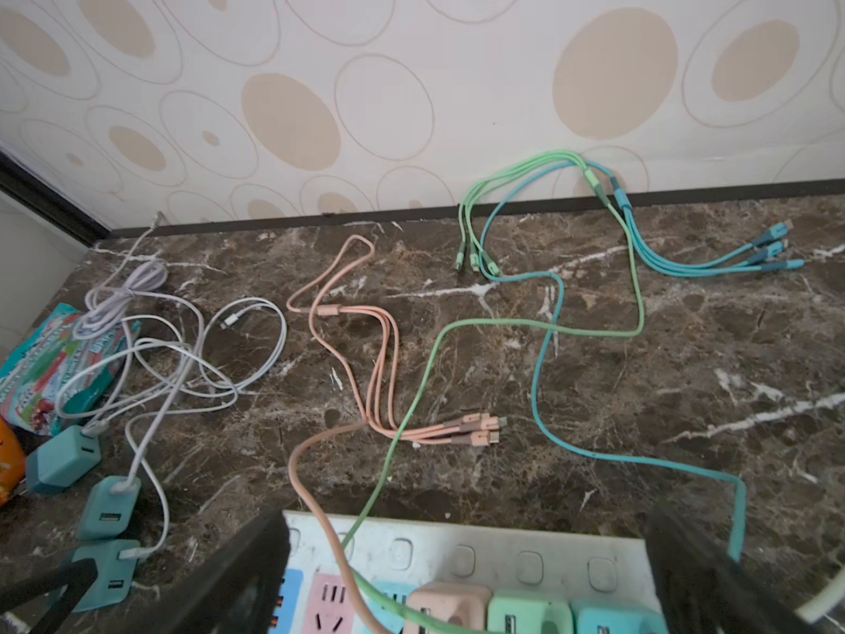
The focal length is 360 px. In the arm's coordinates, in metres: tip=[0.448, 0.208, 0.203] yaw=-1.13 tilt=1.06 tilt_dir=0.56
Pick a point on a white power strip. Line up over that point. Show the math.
White power strip: at (578, 566)
Spot straight below the gripper: (521, 552)
Error right in the image: about 0.033 m
Error up in the image: about -0.008 m
Image right, in the arm's axes = (cos(yaw), sin(yaw)) = (cos(-1.13), sin(-1.13)) = (0.427, -0.904)
Image up, in the arm's axes = (-sin(yaw), cos(yaw)) = (0.904, 0.427)
Move = error right * image right + error up * image up = 0.033 * (0.427, -0.904) + (-0.008) * (0.904, 0.427) = (0.007, -0.033) m
Goal = tip + move = (0.448, 0.208) + (0.007, -0.033) = (0.455, 0.175) m
Distance to move = sqrt(0.007^2 + (-0.033)^2) = 0.034 m
Lined up already (within 0.02 m)? 0.034 >= 0.02, so no
